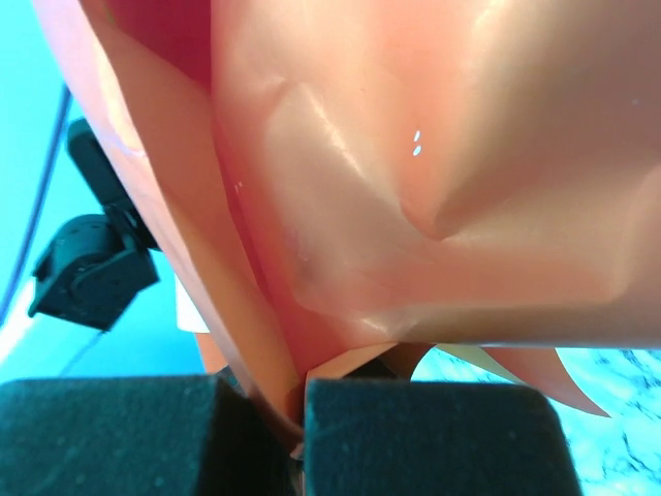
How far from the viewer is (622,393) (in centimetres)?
34.6

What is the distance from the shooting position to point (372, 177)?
0.259ft

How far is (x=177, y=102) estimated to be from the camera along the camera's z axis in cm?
8.0

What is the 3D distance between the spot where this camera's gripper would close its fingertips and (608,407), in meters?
0.342

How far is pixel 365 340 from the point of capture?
8.9 centimetres

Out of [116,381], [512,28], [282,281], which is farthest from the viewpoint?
[282,281]

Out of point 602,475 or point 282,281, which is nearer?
point 282,281

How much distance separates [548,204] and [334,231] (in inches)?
1.61

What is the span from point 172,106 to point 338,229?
41 millimetres

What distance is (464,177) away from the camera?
0.072m

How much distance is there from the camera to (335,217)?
0.085 metres

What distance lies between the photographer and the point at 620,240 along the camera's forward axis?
2.73 inches

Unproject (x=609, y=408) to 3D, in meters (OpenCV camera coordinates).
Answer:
(0.242, 0.139, 0.351)

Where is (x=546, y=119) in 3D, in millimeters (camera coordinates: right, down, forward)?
(36, -22, 67)

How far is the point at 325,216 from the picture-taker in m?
0.085

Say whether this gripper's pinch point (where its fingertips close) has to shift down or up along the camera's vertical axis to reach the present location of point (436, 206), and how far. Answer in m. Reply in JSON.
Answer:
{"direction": "up", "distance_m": 0.028}

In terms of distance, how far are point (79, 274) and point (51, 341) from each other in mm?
60

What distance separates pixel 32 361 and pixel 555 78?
0.366 meters

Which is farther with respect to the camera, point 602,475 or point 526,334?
point 602,475

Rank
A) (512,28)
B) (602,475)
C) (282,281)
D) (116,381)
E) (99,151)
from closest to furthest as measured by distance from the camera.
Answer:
(116,381) < (512,28) < (282,281) < (99,151) < (602,475)

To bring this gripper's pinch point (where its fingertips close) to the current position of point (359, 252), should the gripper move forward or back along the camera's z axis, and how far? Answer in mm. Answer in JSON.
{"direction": "back", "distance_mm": 64}

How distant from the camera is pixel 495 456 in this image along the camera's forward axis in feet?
0.098

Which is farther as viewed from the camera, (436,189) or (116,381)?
(436,189)

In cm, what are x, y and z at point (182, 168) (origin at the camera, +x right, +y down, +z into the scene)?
(-2.8, -1.5, 7.6)

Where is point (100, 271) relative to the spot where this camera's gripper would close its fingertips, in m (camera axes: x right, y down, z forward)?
(-0.160, -0.005, 0.138)

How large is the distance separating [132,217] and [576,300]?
30.9cm
